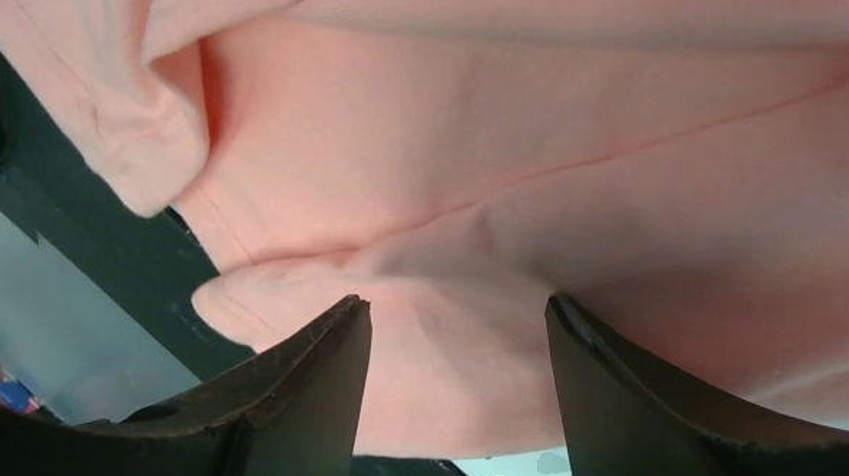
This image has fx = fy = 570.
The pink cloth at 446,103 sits 52 millimeters from the gripper's fingertips.
